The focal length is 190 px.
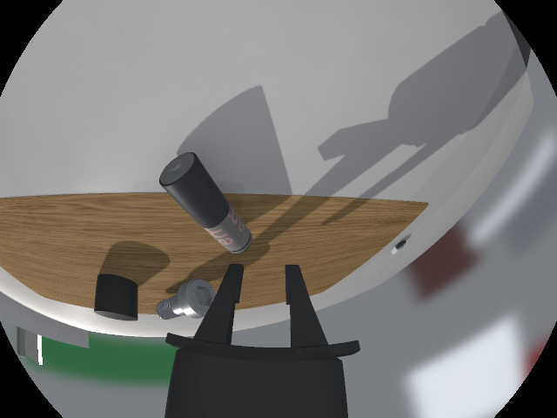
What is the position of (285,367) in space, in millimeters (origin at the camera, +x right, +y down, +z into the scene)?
(2, 52, 46)

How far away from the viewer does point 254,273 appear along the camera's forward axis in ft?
0.493

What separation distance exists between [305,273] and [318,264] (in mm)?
23

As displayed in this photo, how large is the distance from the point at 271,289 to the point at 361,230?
0.414ft

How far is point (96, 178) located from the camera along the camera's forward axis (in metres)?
0.046

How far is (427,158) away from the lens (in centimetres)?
9.2

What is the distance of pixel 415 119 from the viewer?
0.214ft

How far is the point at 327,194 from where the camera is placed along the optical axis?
92mm

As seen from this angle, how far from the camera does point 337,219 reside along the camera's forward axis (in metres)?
0.115

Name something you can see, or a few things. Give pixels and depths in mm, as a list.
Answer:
- bolt [188,300]: 109 mm
- plug [398,247]: 219 mm
- cylinder [116,298]: 90 mm
- battery [204,201]: 55 mm

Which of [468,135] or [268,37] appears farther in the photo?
[468,135]

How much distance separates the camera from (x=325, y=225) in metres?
0.117

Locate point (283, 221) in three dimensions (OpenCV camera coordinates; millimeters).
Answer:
(3, 7, 100)

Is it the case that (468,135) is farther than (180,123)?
Yes

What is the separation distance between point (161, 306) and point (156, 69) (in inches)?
7.03

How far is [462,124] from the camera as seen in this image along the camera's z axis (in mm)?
72

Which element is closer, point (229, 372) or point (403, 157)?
point (229, 372)

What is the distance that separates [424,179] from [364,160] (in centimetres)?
7.7
